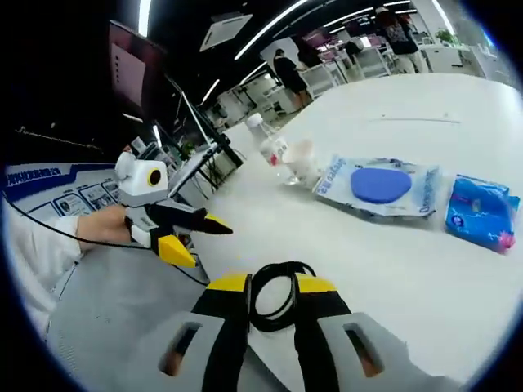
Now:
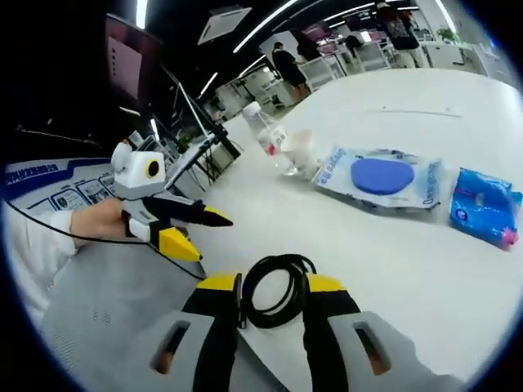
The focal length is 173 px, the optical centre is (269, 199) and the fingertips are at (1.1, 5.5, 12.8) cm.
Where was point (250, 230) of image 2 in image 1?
[252, 238]
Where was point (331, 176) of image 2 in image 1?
[331, 186]
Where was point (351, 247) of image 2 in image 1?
[350, 254]
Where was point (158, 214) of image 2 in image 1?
[159, 221]
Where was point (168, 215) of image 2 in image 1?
[171, 222]
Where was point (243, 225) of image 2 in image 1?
[244, 233]
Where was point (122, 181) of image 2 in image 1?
[125, 189]
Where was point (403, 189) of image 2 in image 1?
[400, 198]
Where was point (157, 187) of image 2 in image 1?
[159, 195]
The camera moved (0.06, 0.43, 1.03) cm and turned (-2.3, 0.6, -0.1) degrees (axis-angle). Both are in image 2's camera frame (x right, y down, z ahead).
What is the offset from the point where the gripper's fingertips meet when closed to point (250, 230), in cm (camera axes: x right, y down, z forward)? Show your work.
Same point in image 1: (252, 238)
Lens distortion: small
Without the rotation = (252, 238) rotated by (2.3, -0.6, 0.1) degrees = (250, 231)
Disparity in y = 231 − 230 = 1 px, too small to triangulate
Estimated depth ≈ 33.1 cm
Right of the camera ≈ -3.7 cm
Down from the camera ≈ 6.1 cm
From the fingertips = (right, down, depth) − fingertips = (-3.7, 6.1, 33.1) − (1.1, 5.5, 12.8) = (-4.8, 0.6, 20.3) cm
Between the fingers? no
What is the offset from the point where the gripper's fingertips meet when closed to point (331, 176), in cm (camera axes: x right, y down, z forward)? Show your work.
Same point in image 1: (331, 186)
Lens distortion: small
Without the rotation = (331, 186) rotated by (2.3, -0.6, 0.1) degrees = (329, 179)
Disparity in y = 179 − 176 = 3 px, too small to triangulate
Estimated depth ≈ 28.8 cm
Right of the camera ≈ 10.8 cm
Down from the camera ≈ -3.9 cm
From the fingertips = (right, down, depth) − fingertips = (10.8, -3.9, 28.8) − (1.1, 5.5, 12.8) = (9.7, -9.4, 16.0) cm
Between the fingers? no
